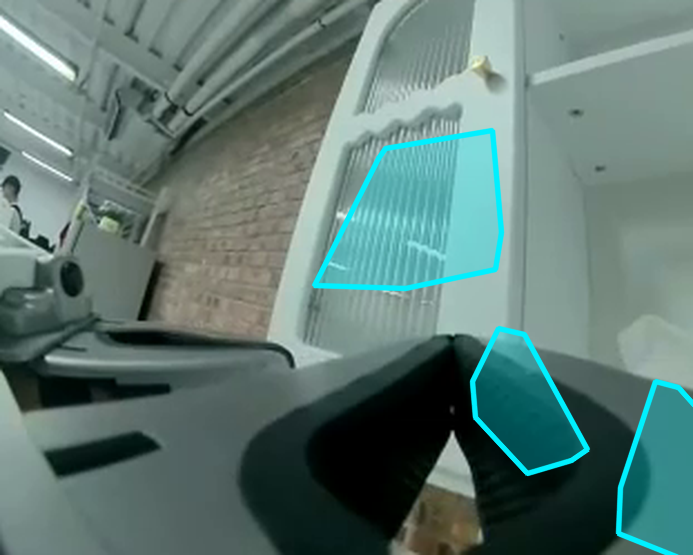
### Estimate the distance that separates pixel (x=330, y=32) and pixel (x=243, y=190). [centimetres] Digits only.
83

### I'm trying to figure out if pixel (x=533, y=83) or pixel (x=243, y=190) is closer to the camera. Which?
pixel (x=533, y=83)

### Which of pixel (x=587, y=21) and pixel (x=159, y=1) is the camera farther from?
pixel (x=159, y=1)

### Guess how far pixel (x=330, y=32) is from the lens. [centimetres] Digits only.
129

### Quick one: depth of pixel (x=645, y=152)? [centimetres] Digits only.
26

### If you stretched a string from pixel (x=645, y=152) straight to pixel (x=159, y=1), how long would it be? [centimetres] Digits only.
278

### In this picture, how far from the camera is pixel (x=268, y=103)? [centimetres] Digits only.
174

